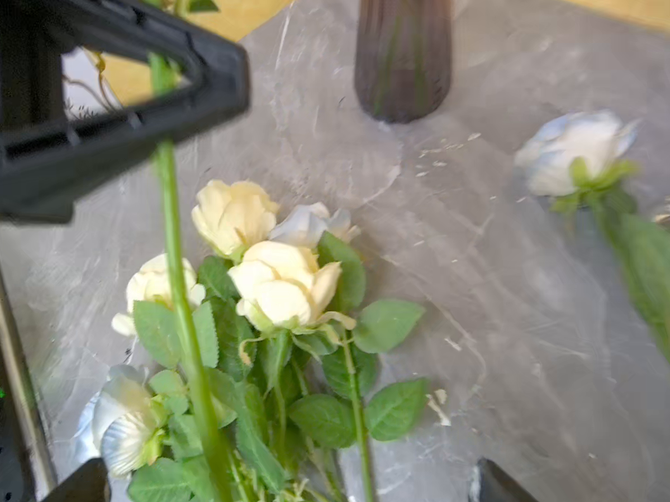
Moving the center of a region of interest from the green leaf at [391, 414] over to the bloom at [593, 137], is the horizontal move to the left or right?
right

If you convert top-origin pixel y to y-up coordinates using y' = height - y, which has the smaller y', the bloom or the green leaf?
the green leaf

Would cropping away the left half of this picture keep the bloom in view?
yes

After rotating the image 180 degrees, is the green leaf on the left or right of the cream-white rose at [235, 209]?
left

